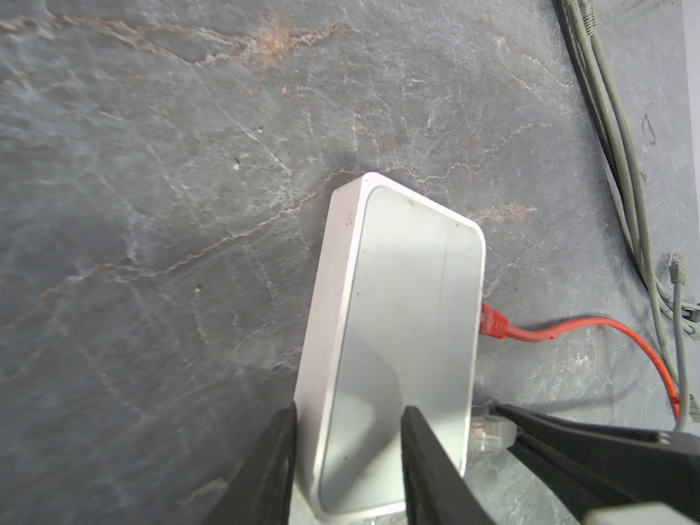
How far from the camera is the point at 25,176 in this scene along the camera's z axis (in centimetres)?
7.1

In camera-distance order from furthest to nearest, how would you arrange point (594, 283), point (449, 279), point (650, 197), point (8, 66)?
point (650, 197) > point (594, 283) > point (449, 279) > point (8, 66)

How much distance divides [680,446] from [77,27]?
0.750ft

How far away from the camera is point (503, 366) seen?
17.5 cm

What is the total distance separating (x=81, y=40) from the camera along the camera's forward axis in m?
0.077

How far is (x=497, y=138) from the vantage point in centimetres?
18.1

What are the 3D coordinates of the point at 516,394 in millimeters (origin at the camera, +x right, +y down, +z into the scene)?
(100, 74, 181)

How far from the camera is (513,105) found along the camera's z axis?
0.193 m

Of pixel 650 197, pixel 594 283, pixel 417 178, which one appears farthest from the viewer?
pixel 650 197

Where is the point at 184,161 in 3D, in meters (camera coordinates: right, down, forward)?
(-0.051, -0.029, 0.090)

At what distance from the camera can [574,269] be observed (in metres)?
0.229

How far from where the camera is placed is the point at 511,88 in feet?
0.630

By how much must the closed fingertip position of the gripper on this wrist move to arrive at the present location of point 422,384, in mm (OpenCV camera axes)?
(30, -8, 15)

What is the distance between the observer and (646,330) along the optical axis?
314 mm

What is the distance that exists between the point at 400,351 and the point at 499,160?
138 mm

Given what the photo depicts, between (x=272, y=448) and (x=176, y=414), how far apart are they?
3.4 centimetres

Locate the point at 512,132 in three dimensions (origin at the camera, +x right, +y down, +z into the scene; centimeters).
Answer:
(10.3, -7.7, 19.0)

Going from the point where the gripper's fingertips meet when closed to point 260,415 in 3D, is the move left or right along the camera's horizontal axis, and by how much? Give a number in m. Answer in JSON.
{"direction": "left", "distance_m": 0.027}

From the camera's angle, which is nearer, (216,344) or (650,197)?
(216,344)

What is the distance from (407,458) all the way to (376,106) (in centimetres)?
12.6

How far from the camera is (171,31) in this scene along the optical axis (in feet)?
0.291

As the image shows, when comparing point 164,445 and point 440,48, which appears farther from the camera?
point 440,48

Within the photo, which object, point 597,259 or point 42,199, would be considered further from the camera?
point 597,259

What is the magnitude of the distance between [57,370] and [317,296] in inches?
2.84

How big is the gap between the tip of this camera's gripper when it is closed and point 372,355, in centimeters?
2.4

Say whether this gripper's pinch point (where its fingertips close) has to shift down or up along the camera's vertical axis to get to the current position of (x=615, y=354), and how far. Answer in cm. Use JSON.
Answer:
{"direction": "down", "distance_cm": 2.5}

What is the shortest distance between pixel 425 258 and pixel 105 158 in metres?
0.105
